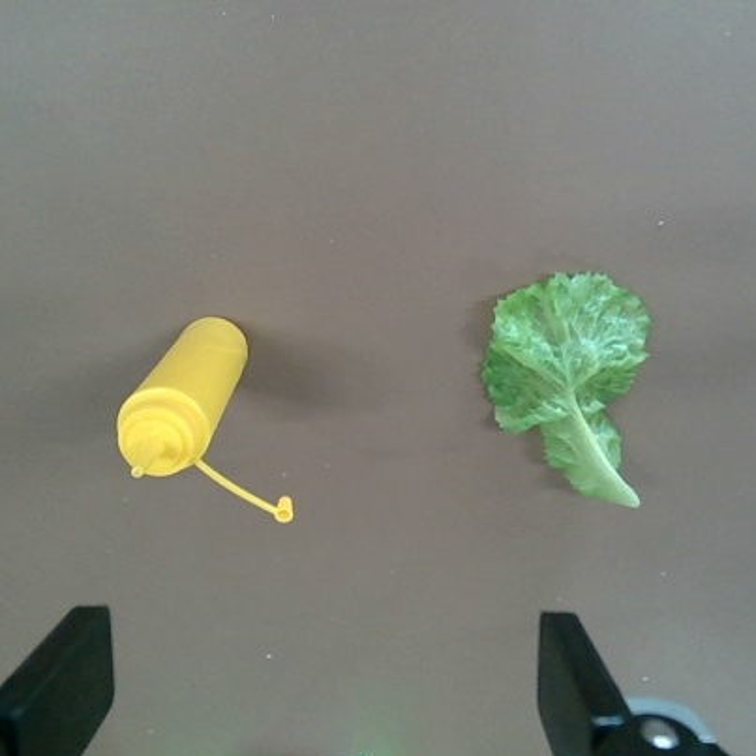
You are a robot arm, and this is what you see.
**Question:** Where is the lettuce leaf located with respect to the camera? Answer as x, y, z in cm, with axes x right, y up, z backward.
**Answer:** 12.7, 2.0, -48.7

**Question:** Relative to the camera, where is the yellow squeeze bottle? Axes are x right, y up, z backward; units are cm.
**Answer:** -10.4, -2.7, -35.9

